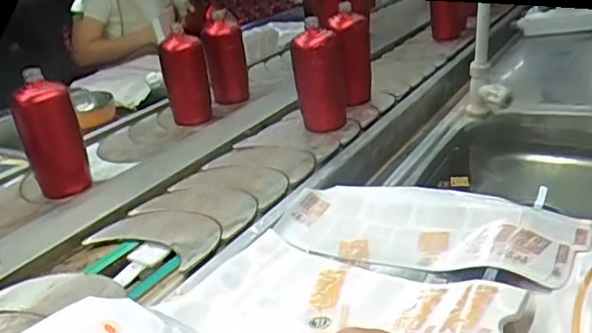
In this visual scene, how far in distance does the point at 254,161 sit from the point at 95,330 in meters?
0.440

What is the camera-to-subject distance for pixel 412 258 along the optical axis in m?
0.599

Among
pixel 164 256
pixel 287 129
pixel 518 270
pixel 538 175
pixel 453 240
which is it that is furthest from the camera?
pixel 287 129

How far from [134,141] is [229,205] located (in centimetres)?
38.1

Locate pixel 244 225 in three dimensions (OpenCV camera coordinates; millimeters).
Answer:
(-66, 75, 697)

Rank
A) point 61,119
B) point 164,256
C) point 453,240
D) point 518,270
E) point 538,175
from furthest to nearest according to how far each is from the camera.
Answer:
point 538,175
point 61,119
point 164,256
point 453,240
point 518,270

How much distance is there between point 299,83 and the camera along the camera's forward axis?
102.4 cm

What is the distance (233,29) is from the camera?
116.1 centimetres

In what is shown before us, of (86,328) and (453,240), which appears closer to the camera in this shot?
(86,328)

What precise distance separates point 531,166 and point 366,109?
314mm

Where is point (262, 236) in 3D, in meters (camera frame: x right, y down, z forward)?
(-0.040, 0.084, 0.660)

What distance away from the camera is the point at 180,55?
1089 millimetres

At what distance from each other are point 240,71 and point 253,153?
0.355 metres

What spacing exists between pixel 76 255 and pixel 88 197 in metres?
0.166

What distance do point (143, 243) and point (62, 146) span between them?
0.250 m

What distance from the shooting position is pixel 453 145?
99.8cm

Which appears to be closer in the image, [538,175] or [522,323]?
[522,323]

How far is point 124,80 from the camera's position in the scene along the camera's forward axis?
1.568m

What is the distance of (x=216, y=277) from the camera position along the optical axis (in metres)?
0.589

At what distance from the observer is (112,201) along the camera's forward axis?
0.807 meters

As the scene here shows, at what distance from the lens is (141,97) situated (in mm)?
1547

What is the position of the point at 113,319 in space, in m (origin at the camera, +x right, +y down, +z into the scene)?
(-0.163, 0.137, 0.489)

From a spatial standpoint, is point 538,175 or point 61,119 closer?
point 61,119
